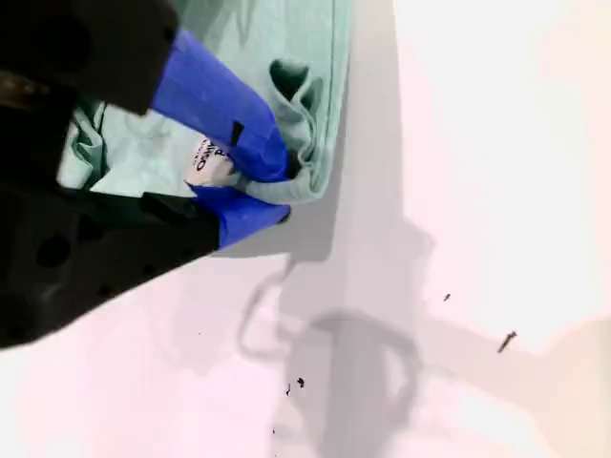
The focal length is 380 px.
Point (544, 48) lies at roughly 9 cm from the camera.
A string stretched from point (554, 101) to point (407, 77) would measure 4 cm.
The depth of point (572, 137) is 9 cm.
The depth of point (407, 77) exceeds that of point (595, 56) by 2 cm.
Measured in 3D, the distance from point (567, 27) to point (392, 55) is 4 cm.
